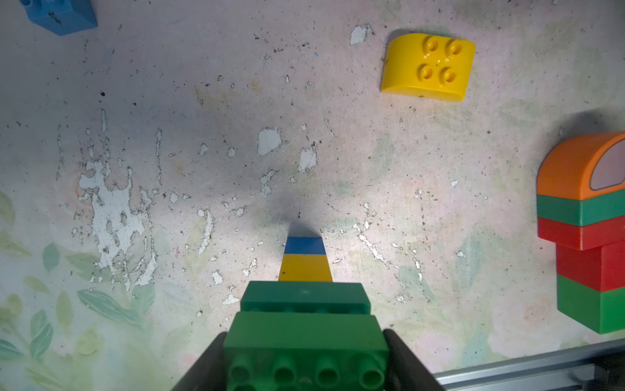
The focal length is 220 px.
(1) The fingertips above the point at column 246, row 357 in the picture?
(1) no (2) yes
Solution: (2) yes
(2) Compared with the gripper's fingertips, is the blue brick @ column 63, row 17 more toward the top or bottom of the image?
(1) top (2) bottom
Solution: (1) top
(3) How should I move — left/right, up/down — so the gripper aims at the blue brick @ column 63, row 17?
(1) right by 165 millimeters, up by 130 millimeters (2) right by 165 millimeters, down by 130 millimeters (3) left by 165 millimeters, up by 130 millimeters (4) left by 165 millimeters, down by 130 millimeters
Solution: (3) left by 165 millimeters, up by 130 millimeters
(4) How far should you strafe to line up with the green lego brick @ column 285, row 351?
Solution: Left by 7 millimeters.
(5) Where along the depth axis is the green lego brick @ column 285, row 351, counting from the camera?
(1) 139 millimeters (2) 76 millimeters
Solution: (2) 76 millimeters
